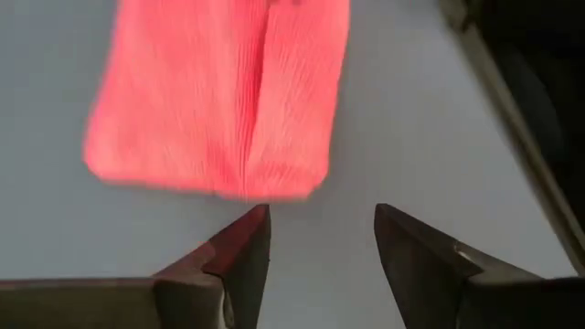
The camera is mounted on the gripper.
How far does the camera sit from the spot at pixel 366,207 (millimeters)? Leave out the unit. 189
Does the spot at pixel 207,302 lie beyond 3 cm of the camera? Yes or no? yes
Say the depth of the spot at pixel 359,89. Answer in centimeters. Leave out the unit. 19.3
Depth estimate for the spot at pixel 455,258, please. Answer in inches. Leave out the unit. 2.6
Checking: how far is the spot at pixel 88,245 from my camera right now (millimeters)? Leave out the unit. 171
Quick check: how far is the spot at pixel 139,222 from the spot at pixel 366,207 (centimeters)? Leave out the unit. 13.9
